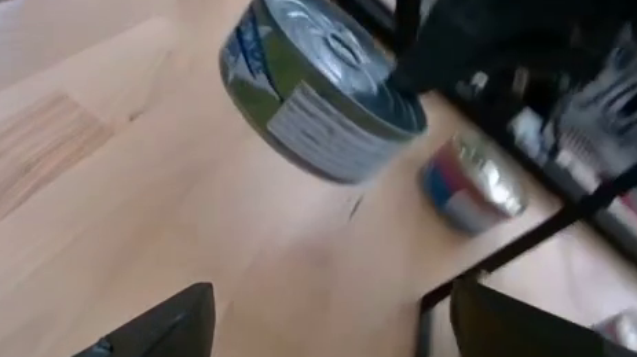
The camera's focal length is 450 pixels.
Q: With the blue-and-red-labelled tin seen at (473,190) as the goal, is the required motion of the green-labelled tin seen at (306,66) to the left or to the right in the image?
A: Right
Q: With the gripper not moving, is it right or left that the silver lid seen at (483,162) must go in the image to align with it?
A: Left
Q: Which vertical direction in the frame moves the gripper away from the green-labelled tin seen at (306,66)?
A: Down
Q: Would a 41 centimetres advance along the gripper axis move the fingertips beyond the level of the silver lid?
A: Yes
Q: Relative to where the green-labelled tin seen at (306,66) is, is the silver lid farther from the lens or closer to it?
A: Farther
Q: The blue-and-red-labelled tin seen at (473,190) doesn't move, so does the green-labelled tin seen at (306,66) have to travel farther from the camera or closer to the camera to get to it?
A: Farther
